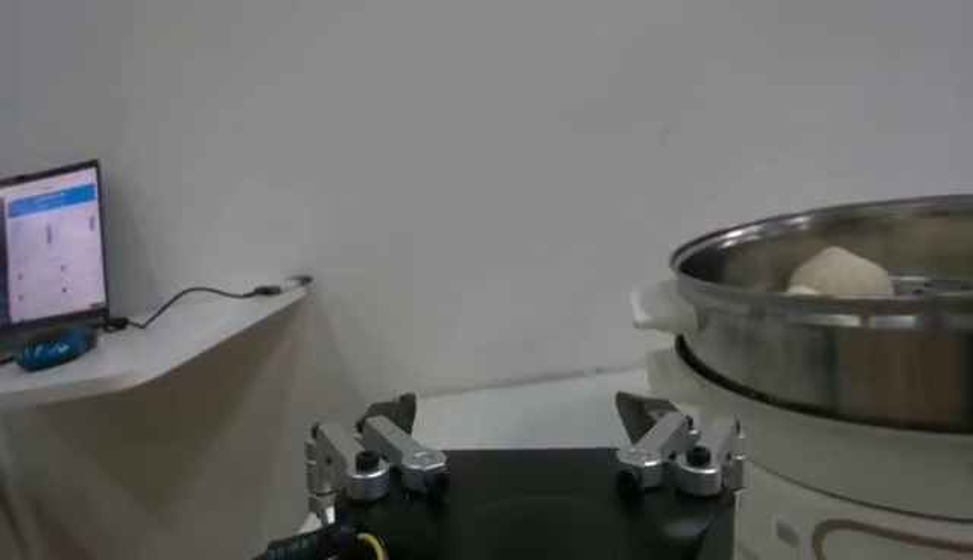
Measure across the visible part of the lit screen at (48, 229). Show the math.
Real size ≈ 21.8 cm
Edges: (45, 172), (54, 320)
Size in the image = √((54 − 45)² + (320 − 172)²) = 148 px
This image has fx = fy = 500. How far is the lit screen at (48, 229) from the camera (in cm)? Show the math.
Distance from the camera = focal length × real size / size in the image = 500 × 21.8 / 148 = 73.6 cm
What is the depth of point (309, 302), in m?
0.76
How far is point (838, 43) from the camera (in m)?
0.61
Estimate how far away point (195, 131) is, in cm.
71.2
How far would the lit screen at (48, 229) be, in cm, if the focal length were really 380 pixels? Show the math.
Distance from the camera = focal length × real size / size in the image = 380 × 21.8 / 148 = 56.0 cm
